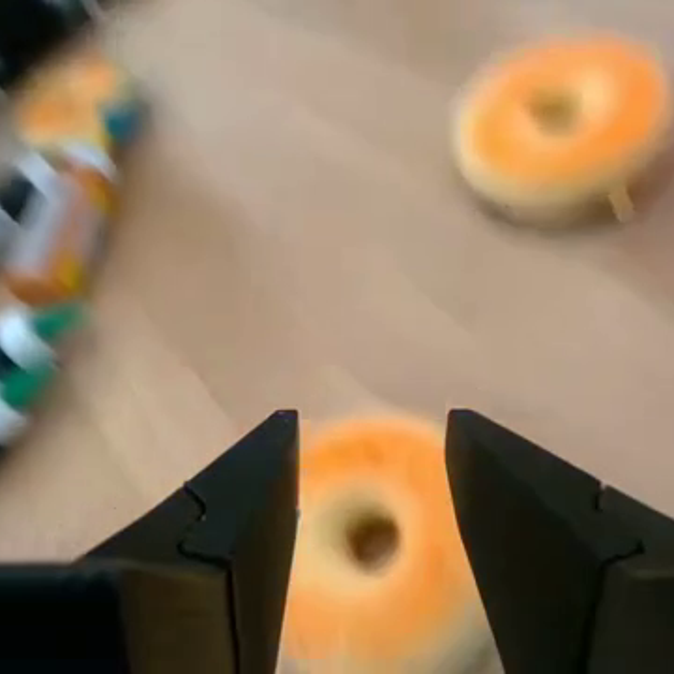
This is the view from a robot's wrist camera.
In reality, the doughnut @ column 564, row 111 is 78 millimeters wide.
